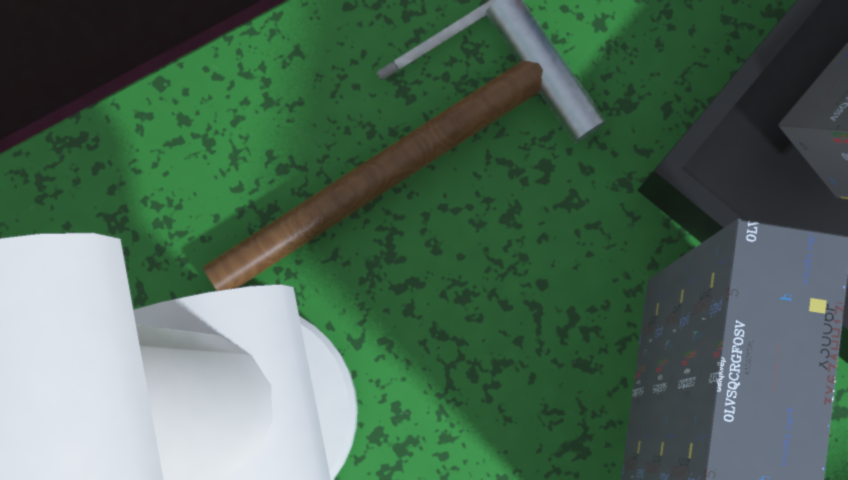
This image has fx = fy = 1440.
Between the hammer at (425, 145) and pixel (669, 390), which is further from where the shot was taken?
the hammer at (425, 145)
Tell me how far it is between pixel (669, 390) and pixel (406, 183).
~26.0 cm
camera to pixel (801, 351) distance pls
~69.7 cm
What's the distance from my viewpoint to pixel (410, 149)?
~97.3 cm
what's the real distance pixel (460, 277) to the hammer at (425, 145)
~9.4 cm
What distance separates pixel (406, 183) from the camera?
~99.6 cm
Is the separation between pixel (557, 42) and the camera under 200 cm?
yes
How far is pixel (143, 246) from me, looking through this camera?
~99.0 cm
